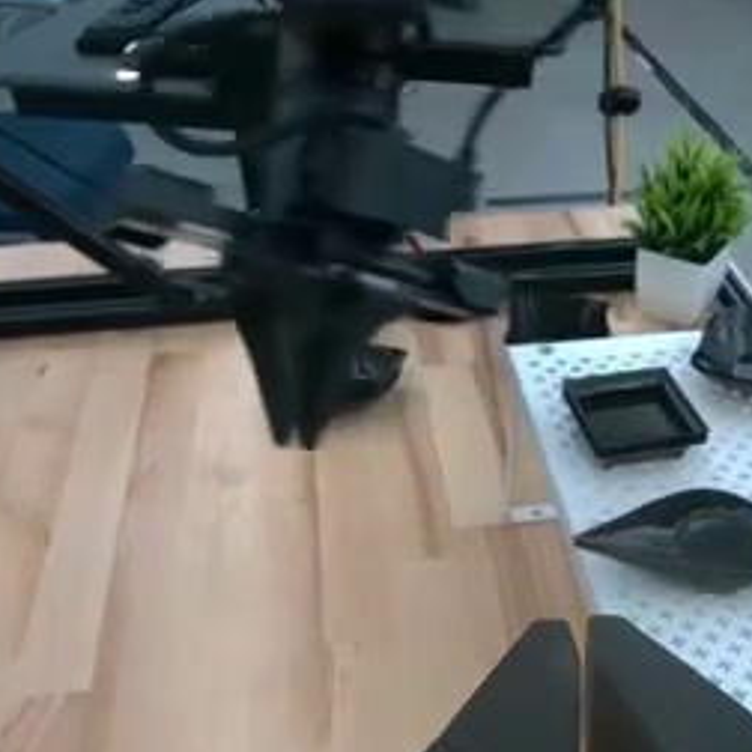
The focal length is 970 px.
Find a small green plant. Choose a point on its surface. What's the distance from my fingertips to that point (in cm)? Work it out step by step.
Where the fingertips would meet: at (585, 656), depth ≈ 10.9 cm
Small green plant: at (693, 189), depth ≈ 81.1 cm
Forward = object depth - fingertip depth = 81.1 - 10.9 = 70.2 cm
Right of the fingertips ≈ 16.0 cm
Down from the fingertips ≈ -27.3 cm
Total distance = √(forward² + right² + down²) = √(70.2² + 16.0² + (-27.3)²) = 77.0 cm
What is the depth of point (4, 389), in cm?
79.3
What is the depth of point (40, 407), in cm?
77.6
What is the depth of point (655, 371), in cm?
55.9
